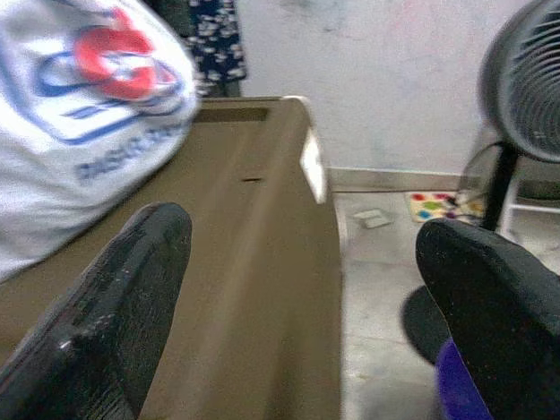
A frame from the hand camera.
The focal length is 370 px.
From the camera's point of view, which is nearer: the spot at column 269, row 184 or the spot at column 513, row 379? the spot at column 513, row 379
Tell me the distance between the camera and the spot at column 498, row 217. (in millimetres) 766 mm
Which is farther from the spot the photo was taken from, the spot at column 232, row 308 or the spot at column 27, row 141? the spot at column 27, row 141
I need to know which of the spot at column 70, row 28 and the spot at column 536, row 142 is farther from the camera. the spot at column 536, row 142
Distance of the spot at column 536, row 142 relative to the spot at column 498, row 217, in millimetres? 248 mm
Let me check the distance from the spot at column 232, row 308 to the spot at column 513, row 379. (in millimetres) 131 mm
